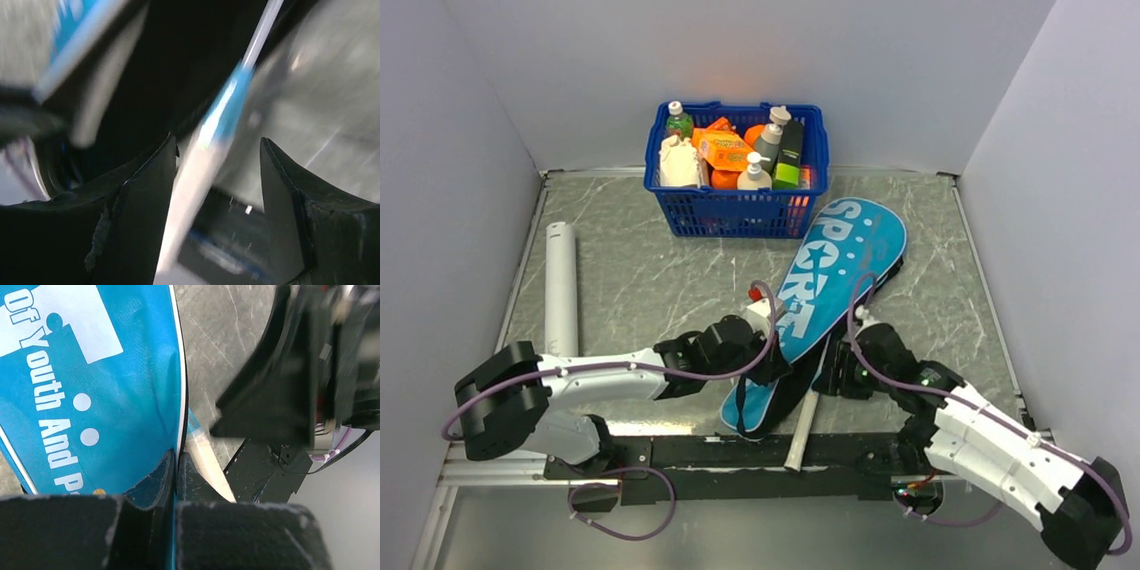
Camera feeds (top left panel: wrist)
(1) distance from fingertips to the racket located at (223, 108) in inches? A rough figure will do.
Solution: 1
